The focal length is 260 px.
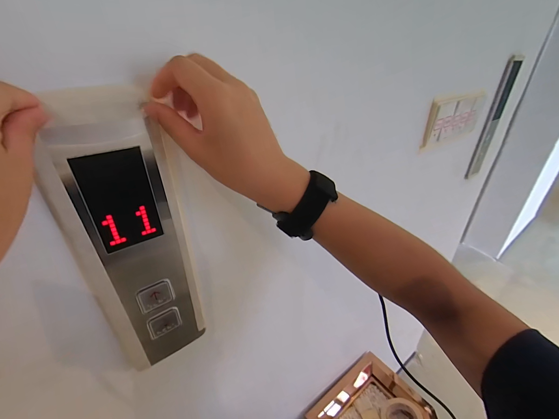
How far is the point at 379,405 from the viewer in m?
0.821

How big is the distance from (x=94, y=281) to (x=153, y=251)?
0.055 metres

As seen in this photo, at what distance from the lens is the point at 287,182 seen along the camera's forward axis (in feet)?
0.670

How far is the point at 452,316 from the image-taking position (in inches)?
8.80

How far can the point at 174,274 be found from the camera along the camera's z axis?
28.8cm

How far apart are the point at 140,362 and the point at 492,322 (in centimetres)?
35.9

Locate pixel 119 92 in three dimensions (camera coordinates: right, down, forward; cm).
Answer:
(-12.0, -8.8, 19.6)

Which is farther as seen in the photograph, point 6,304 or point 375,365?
point 375,365

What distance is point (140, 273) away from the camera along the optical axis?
10.38 inches

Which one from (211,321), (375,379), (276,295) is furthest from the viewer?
(375,379)

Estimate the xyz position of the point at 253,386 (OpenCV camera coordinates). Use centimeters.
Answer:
(-5.4, 37.3, 54.9)

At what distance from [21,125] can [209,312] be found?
0.286 meters

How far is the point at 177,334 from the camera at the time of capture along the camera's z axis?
0.324 metres

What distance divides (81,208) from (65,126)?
0.208ft

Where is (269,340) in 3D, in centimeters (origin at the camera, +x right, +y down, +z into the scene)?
(-2.0, 26.3, 52.3)

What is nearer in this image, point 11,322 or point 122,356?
point 11,322

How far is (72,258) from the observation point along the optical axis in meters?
0.229

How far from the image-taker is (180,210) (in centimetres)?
26.8

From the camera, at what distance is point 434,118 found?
51.2 cm

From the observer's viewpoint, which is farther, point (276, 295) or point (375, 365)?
point (375, 365)

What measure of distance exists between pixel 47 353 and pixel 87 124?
0.736ft

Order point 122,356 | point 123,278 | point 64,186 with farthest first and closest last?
point 122,356 → point 123,278 → point 64,186

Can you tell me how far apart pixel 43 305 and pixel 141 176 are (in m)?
0.141
